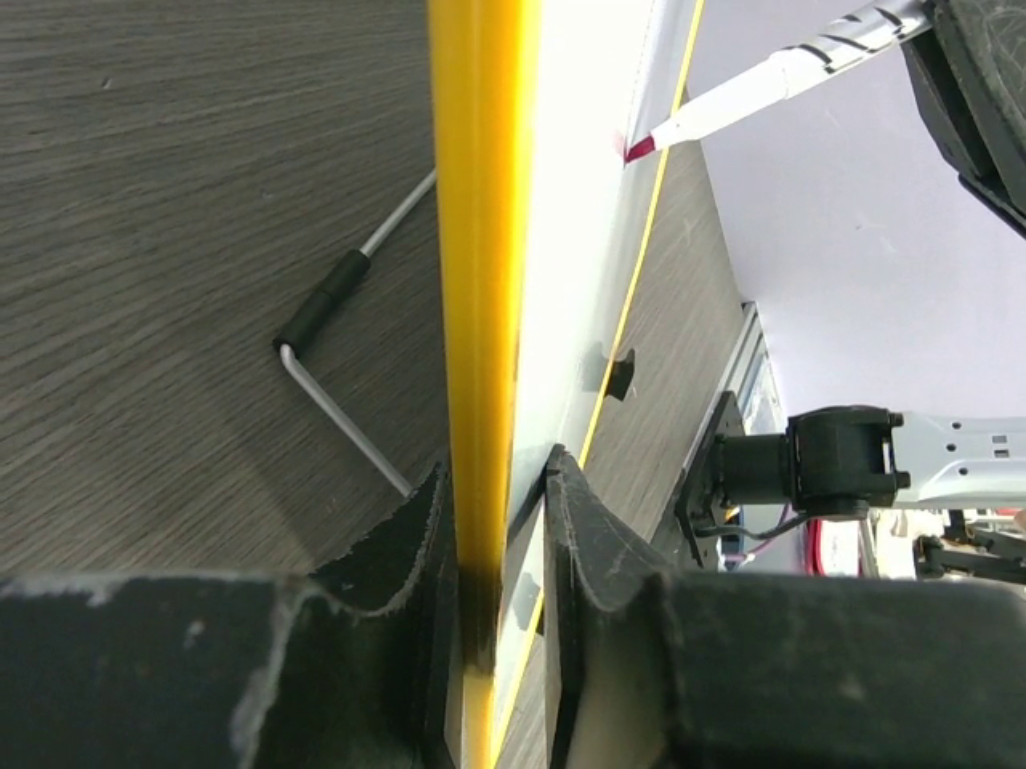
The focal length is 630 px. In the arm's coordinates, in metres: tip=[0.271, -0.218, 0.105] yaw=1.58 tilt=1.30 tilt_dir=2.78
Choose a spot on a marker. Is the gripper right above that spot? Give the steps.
Marker: pixel (882, 24)
Going straight down, the gripper lands at: (266, 484)
Error right in the picture ≈ 0.014 m
Error up in the picture ≈ 0.086 m
Picture right, in the arm's axes = (cos(yaw), sin(yaw)) = (cos(1.58), sin(1.58)) = (-0.009, 1.000)
Picture up, in the arm's axes = (-sin(yaw), cos(yaw)) = (-1.000, -0.009)
Move = error right × picture right + error up × picture up = 0.014 × (-0.009, 1.000) + 0.086 × (-1.000, -0.009) = (-0.086, 0.013) m
Goal = tip + move = (0.271, -0.218) + (-0.086, 0.013) = (0.185, -0.205) m
Distance to move = √((-0.086)² + 0.013²) = 0.087 m
Lined up (within 0.02 m)? 0.087 ≥ 0.02, so no
